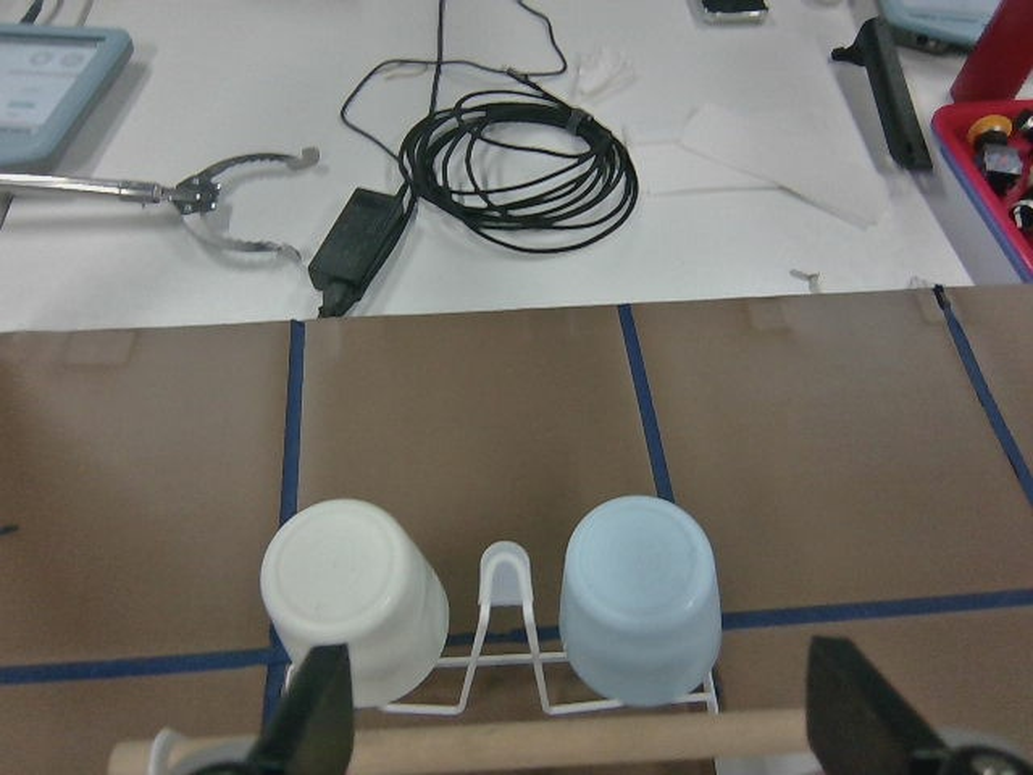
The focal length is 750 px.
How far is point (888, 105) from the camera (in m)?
0.65
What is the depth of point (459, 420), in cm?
47.8
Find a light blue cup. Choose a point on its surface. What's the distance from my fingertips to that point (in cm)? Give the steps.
Where the fingertips would meet: at (575, 664), depth ≈ 16.0 cm
Light blue cup: at (639, 606), depth ≈ 30.2 cm
Forward = object depth - fingertip depth = 30.2 - 16.0 = 14.2 cm
Right of the fingertips ≈ 3.6 cm
Down from the fingertips ≈ 3.0 cm
Straight-line distance = sqrt(forward^2 + right^2 + down^2) = sqrt(14.2^2 + 3.6^2 + 3.0^2) = 15.0 cm
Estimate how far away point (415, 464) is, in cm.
46.5
